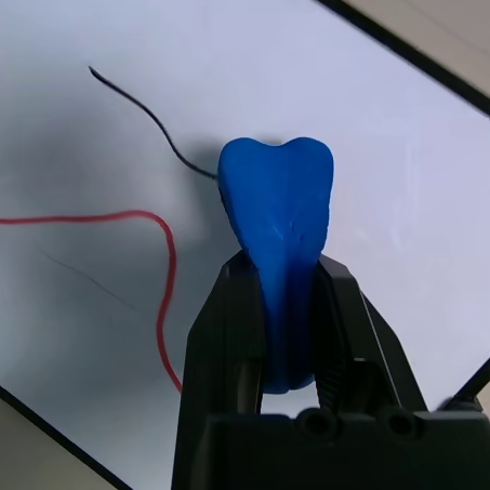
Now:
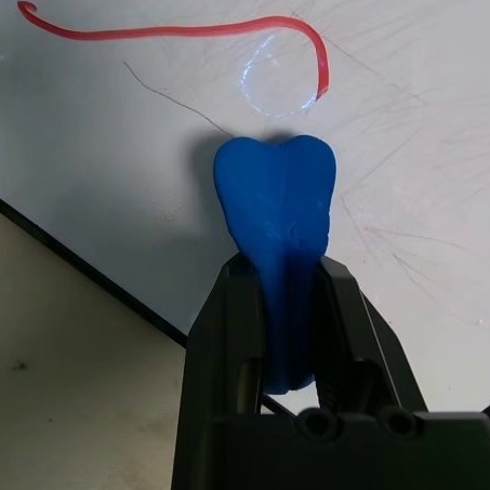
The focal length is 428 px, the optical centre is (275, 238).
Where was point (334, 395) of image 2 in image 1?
on the gripper
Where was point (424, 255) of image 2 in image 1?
hidden
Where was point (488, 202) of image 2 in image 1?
hidden
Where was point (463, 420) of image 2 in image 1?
on the gripper
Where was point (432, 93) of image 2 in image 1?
hidden
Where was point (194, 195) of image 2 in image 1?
[113, 331]
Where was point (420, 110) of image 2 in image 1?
hidden
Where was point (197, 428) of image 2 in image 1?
on the gripper
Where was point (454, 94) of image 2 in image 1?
hidden
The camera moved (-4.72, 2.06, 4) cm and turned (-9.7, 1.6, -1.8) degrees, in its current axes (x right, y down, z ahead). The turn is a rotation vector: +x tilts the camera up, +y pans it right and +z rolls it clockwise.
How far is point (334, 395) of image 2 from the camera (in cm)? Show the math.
Match in image 1: it moves with the camera, so can't triangulate
Estimated depth ≈ 9.4 cm
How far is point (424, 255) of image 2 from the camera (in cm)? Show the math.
Match in image 1: hidden, so can't triangulate
Estimated depth ≈ 14.4 cm
